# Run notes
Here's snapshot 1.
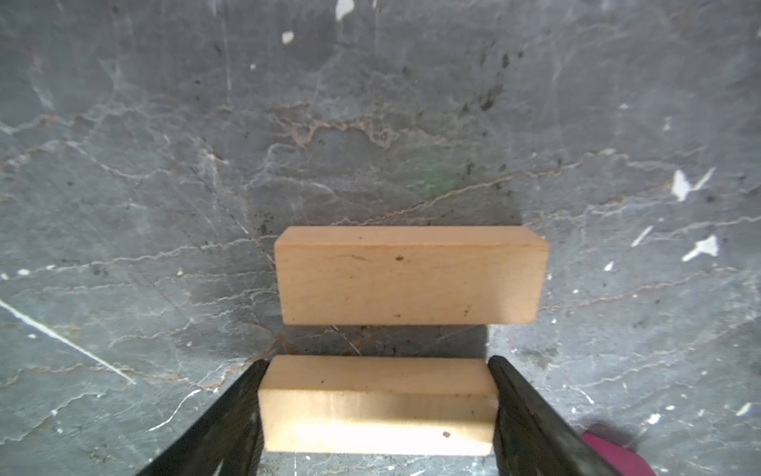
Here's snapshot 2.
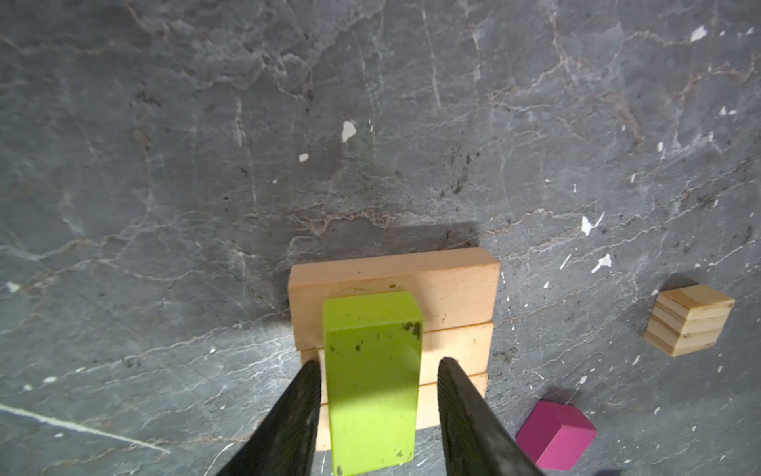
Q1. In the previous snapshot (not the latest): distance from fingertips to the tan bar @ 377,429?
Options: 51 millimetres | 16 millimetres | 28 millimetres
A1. 16 millimetres

